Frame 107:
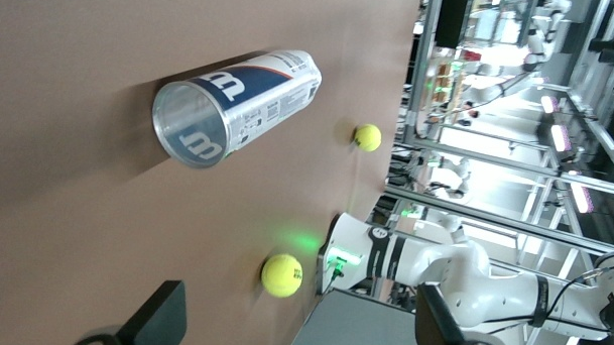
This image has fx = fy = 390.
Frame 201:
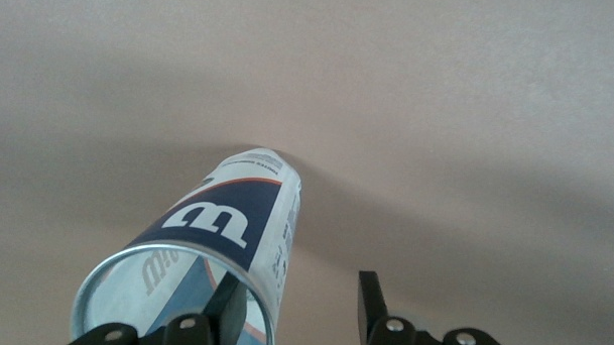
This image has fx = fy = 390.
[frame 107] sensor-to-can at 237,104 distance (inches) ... 13
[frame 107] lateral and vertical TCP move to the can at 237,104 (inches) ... left 3, then up 4
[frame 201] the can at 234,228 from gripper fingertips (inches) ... 2
